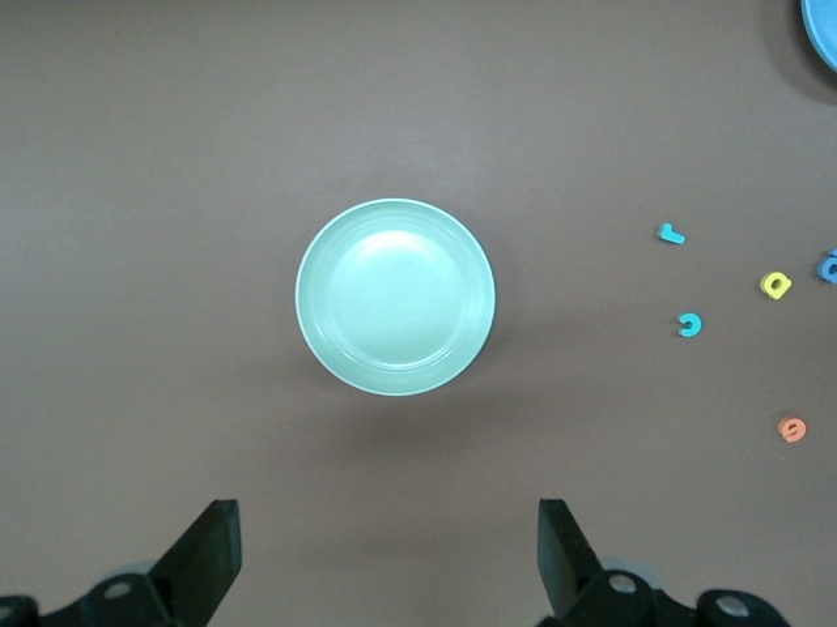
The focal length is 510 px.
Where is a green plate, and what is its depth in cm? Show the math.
Location: (394, 280)
Edge pixels: (296, 297), (493, 297)
Apparent size = 493 - 296 = 197 px
Actual size ≈ 19.5 cm
Distance = focal length × actual size / apparent size = 510 × 19.5 / 197 = 50.5 cm
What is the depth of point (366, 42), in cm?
48.8
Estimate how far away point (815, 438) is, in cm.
55.4
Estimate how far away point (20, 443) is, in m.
0.544
